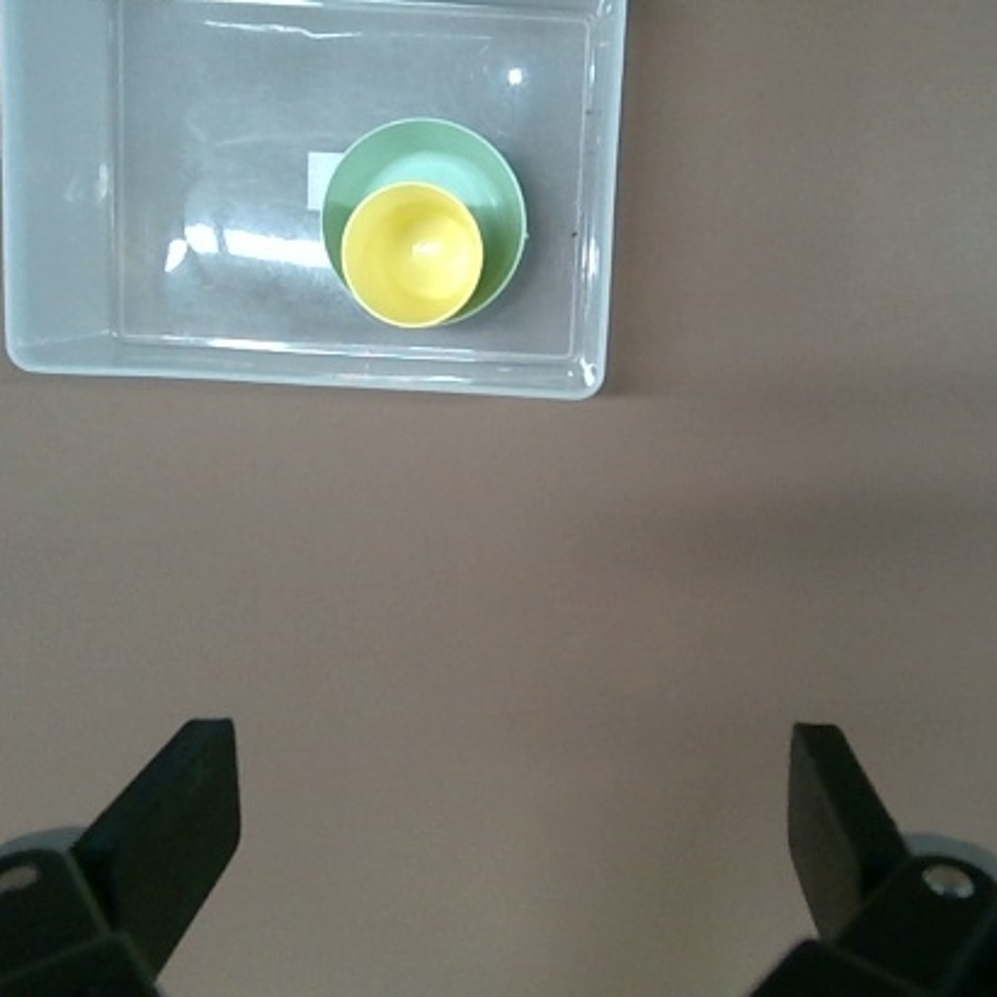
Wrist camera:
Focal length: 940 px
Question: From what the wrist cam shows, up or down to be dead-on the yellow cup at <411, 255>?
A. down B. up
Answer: B

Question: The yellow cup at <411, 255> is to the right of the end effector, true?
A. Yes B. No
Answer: B

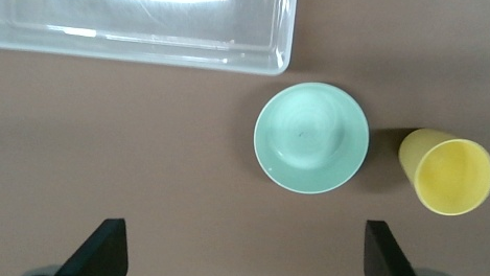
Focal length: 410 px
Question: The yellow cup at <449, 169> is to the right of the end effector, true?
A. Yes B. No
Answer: A

